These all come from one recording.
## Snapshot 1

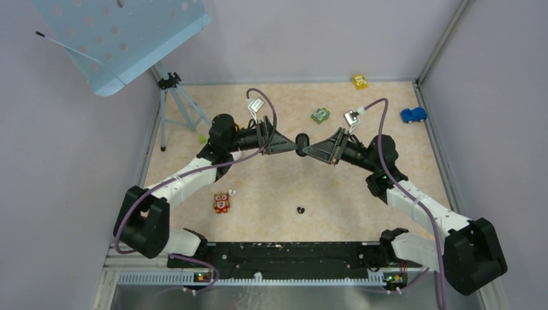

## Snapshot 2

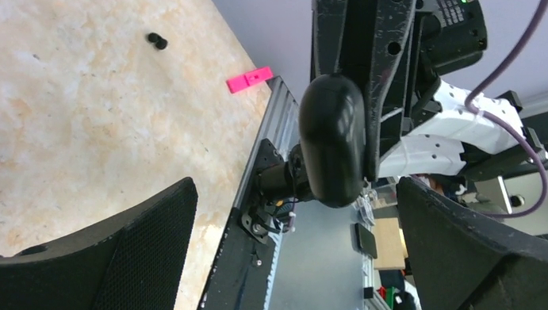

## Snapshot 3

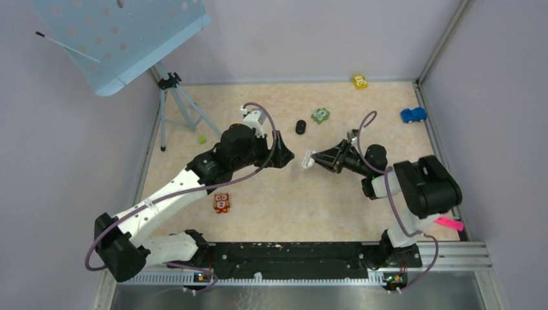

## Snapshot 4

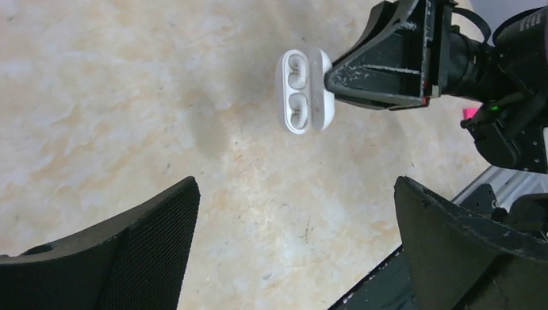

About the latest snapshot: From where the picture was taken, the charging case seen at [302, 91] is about 26.7 cm away.
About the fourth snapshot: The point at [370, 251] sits 44.1 cm from the camera.
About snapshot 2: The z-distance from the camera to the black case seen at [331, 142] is 13.2 cm.
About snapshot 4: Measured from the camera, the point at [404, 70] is 26.5 cm away.
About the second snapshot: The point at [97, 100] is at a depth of 38.3 cm.
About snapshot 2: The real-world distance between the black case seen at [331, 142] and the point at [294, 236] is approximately 55.0 cm.
